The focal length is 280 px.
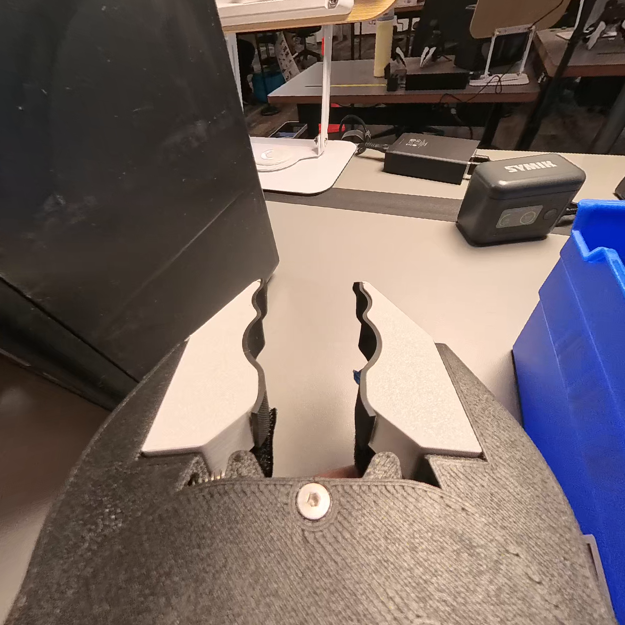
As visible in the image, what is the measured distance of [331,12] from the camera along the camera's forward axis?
0.981 feet

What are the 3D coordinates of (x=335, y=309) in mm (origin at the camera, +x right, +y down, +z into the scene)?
(19, -3, 233)

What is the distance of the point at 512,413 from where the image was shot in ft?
0.553

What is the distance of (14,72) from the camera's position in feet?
0.254

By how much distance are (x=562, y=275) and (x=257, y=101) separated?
474.5 centimetres

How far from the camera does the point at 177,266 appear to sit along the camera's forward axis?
146 millimetres

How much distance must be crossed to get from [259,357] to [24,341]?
13.0 cm

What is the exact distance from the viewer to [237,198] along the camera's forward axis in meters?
0.179

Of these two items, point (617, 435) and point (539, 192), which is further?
point (539, 192)

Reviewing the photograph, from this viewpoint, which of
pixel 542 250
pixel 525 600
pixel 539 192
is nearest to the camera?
pixel 525 600

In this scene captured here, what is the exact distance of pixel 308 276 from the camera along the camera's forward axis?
0.859ft

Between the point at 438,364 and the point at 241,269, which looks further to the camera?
the point at 241,269

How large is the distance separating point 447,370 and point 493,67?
1.867m

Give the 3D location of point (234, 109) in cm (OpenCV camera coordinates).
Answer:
(-4.5, -11.6, 15.8)

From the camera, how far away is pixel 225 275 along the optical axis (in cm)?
18.7

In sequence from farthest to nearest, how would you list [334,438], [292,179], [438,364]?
[292,179] > [334,438] > [438,364]

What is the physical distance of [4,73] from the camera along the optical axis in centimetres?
7.6

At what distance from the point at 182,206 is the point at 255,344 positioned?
86 mm

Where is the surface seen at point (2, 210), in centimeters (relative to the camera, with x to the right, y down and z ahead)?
(-9.1, -3.0, 8.2)

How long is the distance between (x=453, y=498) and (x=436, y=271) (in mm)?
227

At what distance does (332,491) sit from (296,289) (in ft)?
0.679

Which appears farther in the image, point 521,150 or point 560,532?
point 521,150

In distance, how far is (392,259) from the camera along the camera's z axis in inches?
10.44
